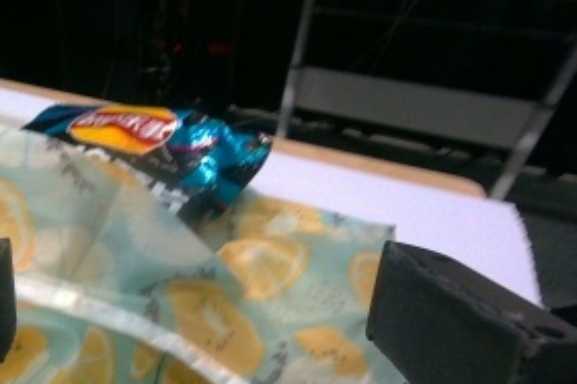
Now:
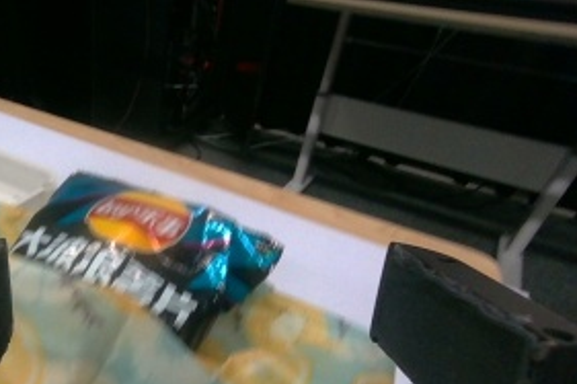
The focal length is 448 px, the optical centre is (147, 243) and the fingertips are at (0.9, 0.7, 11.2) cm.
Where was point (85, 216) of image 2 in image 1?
[66, 128]
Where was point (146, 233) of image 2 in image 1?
[131, 135]
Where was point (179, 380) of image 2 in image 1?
[177, 253]
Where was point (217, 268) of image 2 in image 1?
[206, 168]
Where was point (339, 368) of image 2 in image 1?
[337, 247]
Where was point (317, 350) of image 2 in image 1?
[313, 236]
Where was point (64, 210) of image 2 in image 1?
[43, 126]
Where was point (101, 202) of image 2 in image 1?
[82, 116]
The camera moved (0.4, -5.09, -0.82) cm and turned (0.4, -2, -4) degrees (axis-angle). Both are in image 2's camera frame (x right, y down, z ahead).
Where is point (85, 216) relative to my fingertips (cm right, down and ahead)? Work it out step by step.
Match in image 1: (66, 128)
Lens distortion: small
With the camera's turn undone = (66, 128) rotated by (-0.4, 2, 4) degrees = (90, 127)
Parallax in y = 127 - 216 = -89 px
Pixels from centre = 127 - 243 = -116 px
Depth = (focal length * move down - pixels from centre * move ahead) / parallax = (448 * (-5.09) - (-116) * (-0.82)) / (-89) = (-2280.32 - 95.12) / (-89) = -2375.44 / (-89) = 26.7 cm
Right of the camera = (x - centre x) * depth / focal length = (85 - 147) * 26.7 / 448 = -3.7 cm
Down from the camera = (y - centre y) * depth / focal length = (216 - 243) * 26.7 / 448 = -1.6 cm
From the fingertips = (right, down, depth) - fingertips = (-3.7, -1.6, 26.7) - (0.9, 0.7, 11.2) = (-4.6, -2.3, 15.5) cm
Between the fingers? no
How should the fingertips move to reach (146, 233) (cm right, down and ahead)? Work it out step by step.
Match in image 1: (131, 135)
Lens distortion: small
With the camera's turn undone = (131, 135) rotated by (-0.4, 2, 4) degrees = (154, 138)
Parallax in y = 138 - 233 = -95 px
Pixels from centre = 138 - 243 = -105 px
Depth = (focal length * move down - pixels from centre * move ahead) / parallax = (448 * (-5.09) - (-105) * (-0.82)) / (-95) = (-2280.32 - 86.1) / (-95) = -2366.42 / (-95) = 24.9 cm
Right of the camera = (x - centre x) * depth / focal length = (146 - 147) * 24.9 / 448 = -0.1 cm
Down from the camera = (y - centre y) * depth / focal length = (233 - 243) * 24.9 / 448 = -0.6 cm
From the fingertips = (right, down, depth) - fingertips = (-0.1, -0.6, 24.9) - (0.9, 0.7, 11.2) = (-1.0, -1.3, 13.7) cm
Between the fingers? no
